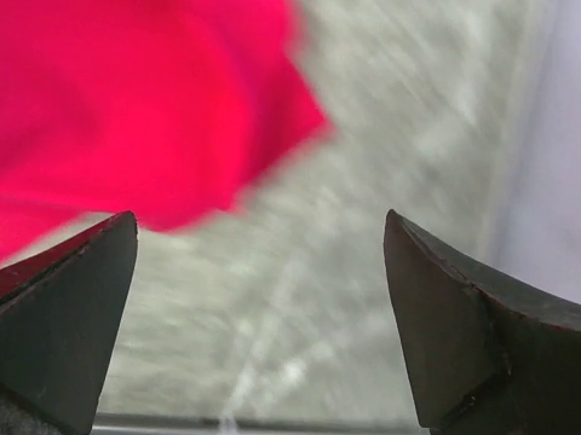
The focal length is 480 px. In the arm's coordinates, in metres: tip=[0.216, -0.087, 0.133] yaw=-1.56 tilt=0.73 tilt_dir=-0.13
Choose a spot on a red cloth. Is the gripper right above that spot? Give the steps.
Red cloth: at (86, 44)
Where the gripper would land: (241, 167)
Offset right in the picture ≈ -0.079 m
Offset up in the picture ≈ 0.067 m
Picture right, in the arm's axes = (cos(yaw), sin(yaw)) = (cos(-1.56), sin(-1.56)) = (0.011, -1.000)
Picture up, in the arm's axes = (-sin(yaw), cos(yaw)) = (1.000, 0.011)
Move = offset right × picture right + offset up × picture up = -0.079 × (0.011, -1.000) + 0.067 × (1.000, 0.011) = (0.066, 0.080) m
New position = tip + move = (0.216, -0.087) + (0.066, 0.080) = (0.282, -0.007) m
Distance to move = √(0.066² + 0.080²) = 0.104 m
Lined up (within 0.02 m)? 0.104 ≥ 0.02, so no
